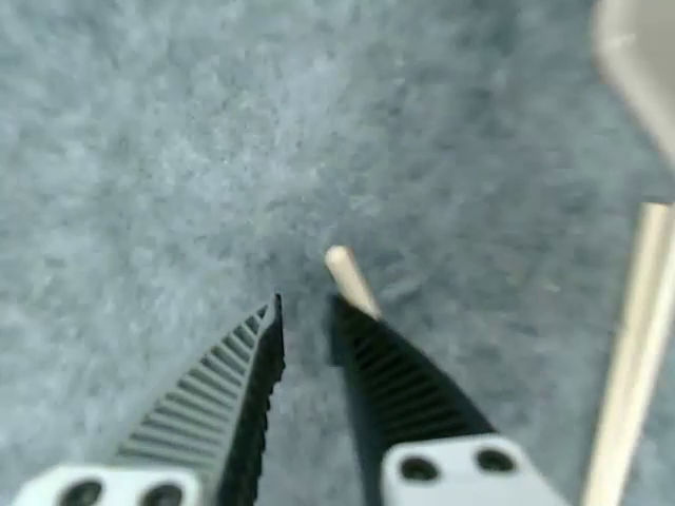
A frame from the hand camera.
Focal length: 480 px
the spot at (613, 203) depth value	13.9 centimetres
sensor-to-spot at (19, 215) distance	11.5 centimetres
the spot at (11, 381) vs the spot at (639, 489) farther	the spot at (639, 489)
true distance the spot at (11, 381) to the spot at (154, 30)	9.5 centimetres
Euclidean the spot at (364, 132)–the spot at (613, 203)	7.7 centimetres
the spot at (154, 30) distance from lens	11.1 centimetres
the spot at (364, 132) z-depth	12.4 centimetres
the spot at (33, 216) depth (from camera)	11.5 centimetres
